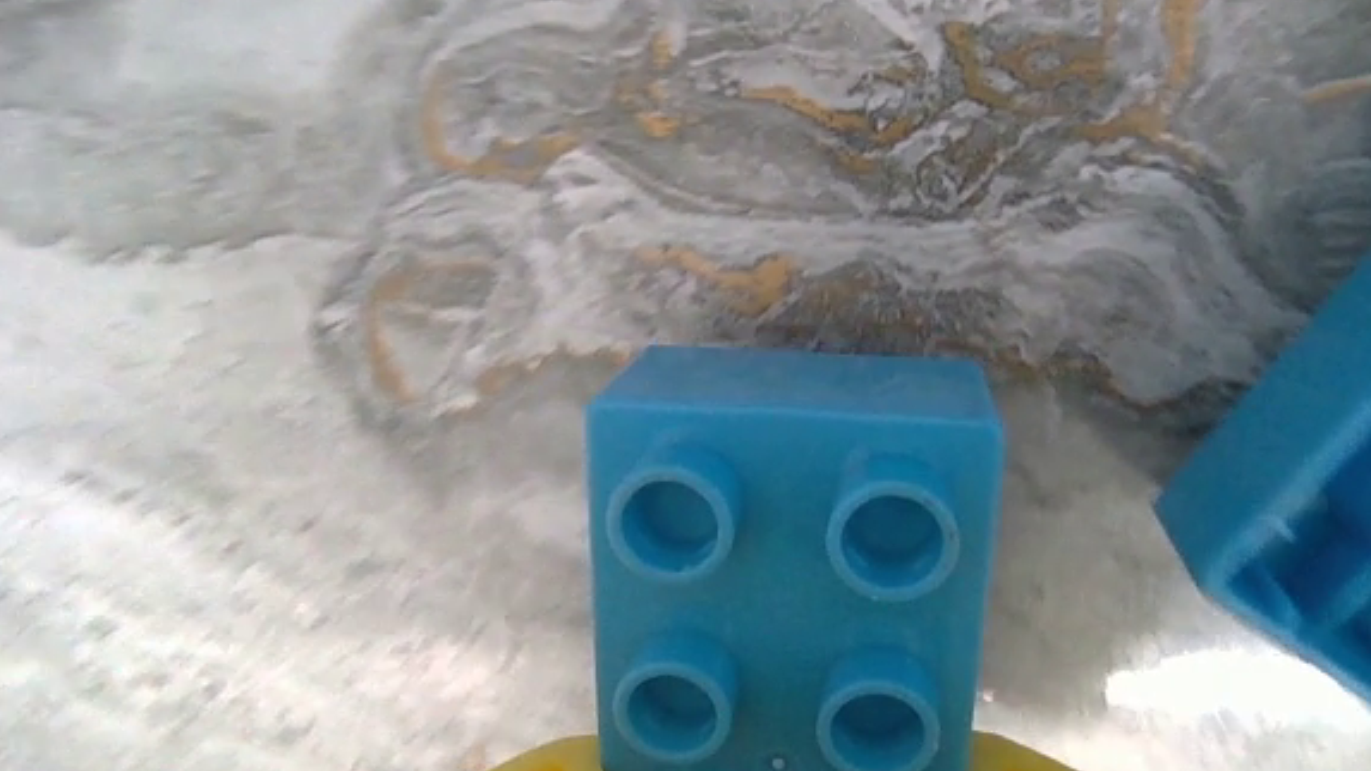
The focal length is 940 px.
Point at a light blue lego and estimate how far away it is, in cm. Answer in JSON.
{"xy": [793, 508], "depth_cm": 7.2}
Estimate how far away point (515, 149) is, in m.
0.098
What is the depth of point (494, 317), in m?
0.104
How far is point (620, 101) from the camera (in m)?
0.094
